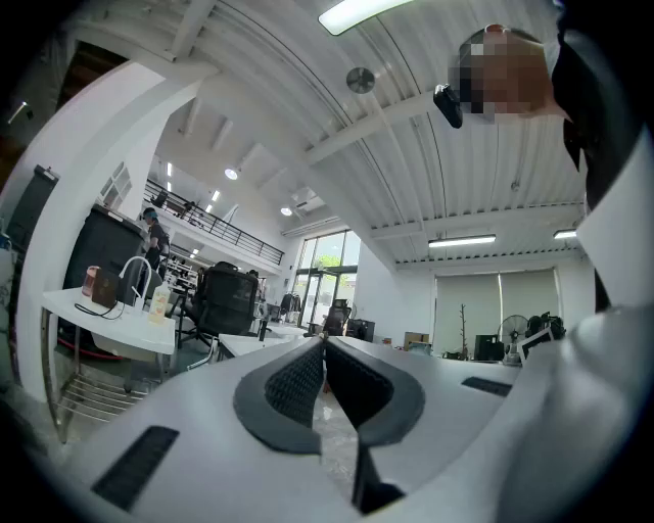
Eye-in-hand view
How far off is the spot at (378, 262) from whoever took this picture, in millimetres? about 4742 millimetres
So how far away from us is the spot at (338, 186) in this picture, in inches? about 83.1 inches
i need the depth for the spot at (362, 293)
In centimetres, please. about 470.9 centimetres
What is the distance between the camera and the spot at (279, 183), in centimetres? about 596.6 centimetres
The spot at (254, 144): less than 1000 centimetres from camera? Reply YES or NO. YES
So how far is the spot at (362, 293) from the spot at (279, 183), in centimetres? about 543.9 centimetres
